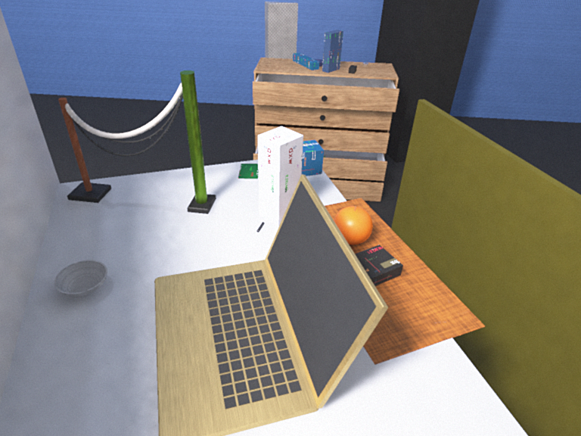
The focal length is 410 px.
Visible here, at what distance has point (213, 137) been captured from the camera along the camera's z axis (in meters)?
2.742

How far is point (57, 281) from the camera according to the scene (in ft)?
2.452

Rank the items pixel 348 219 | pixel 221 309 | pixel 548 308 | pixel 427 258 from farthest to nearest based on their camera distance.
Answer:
pixel 427 258, pixel 548 308, pixel 348 219, pixel 221 309

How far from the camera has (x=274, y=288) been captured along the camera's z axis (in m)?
0.766

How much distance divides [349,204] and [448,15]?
1587mm

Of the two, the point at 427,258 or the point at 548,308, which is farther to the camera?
the point at 427,258

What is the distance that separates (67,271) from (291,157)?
0.488 metres

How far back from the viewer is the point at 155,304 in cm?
72.7

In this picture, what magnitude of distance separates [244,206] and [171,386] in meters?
0.493

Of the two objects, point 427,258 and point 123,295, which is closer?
point 123,295

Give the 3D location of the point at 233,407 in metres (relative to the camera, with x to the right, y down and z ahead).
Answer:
(-0.080, 0.264, 0.577)

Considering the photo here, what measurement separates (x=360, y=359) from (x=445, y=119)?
30.90 inches

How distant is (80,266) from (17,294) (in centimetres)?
11.3

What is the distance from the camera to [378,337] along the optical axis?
0.696 metres

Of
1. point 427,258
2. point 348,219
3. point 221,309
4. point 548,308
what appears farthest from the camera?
point 427,258

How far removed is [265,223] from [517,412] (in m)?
0.819

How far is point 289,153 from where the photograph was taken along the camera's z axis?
0.856 metres

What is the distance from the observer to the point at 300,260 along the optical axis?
2.271 feet

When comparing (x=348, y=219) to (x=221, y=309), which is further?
(x=348, y=219)

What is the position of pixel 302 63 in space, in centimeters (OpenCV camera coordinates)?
(5.9, -77.2, 206.7)

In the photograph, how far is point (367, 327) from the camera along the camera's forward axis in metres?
0.510

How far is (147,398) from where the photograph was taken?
596mm

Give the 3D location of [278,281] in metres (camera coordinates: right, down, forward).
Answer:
(-0.021, 0.116, 0.757)
